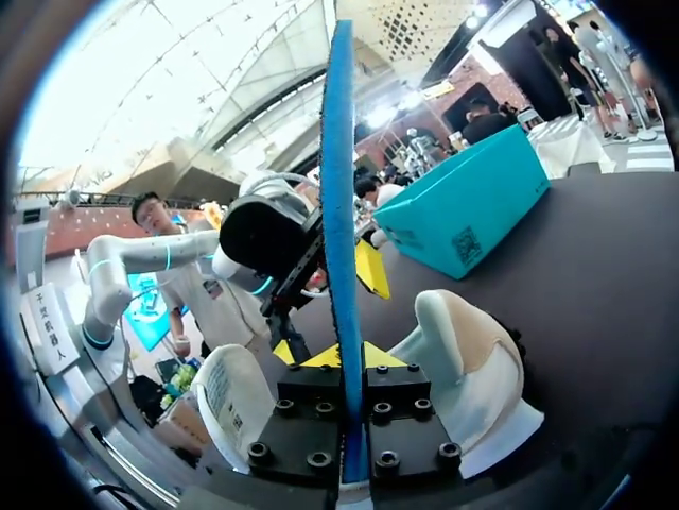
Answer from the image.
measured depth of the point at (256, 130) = 497.0 centimetres
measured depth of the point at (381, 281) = 15.2 centimetres
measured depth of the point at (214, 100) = 334.4 centimetres
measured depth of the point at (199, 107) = 319.0 centimetres
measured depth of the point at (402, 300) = 39.1 centimetres
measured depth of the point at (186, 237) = 55.7 centimetres
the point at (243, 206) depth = 18.0 centimetres
